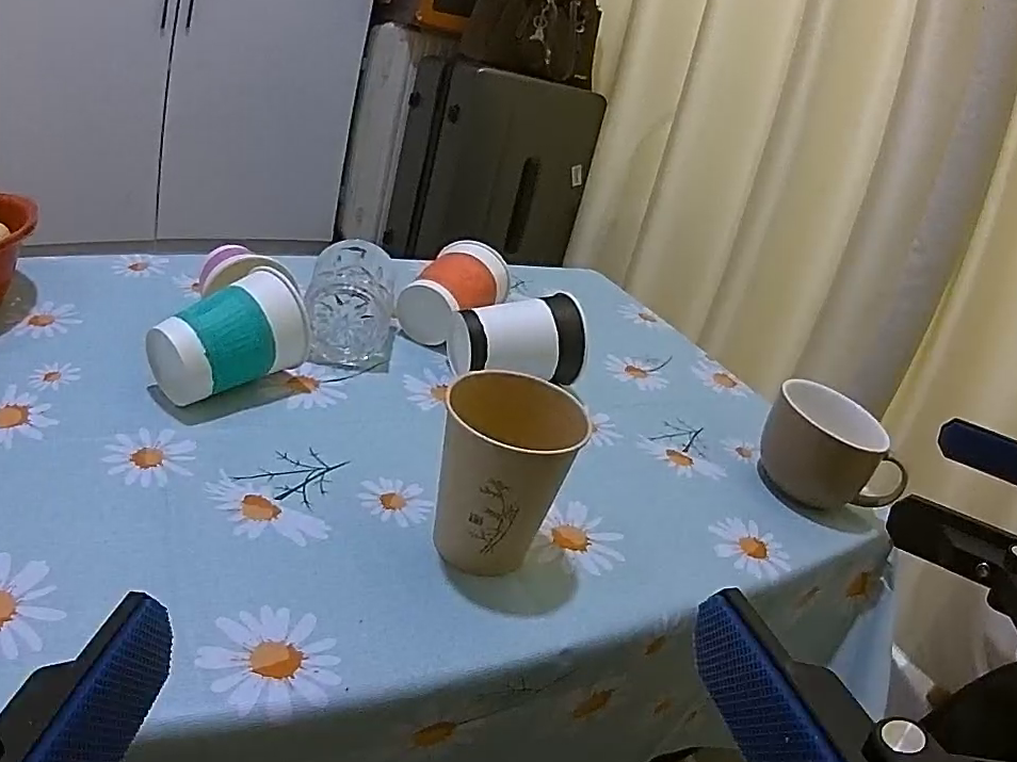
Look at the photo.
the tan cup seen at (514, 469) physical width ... 2.3 in
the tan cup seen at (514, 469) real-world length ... 4.1 in
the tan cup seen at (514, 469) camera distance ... 11.3 in
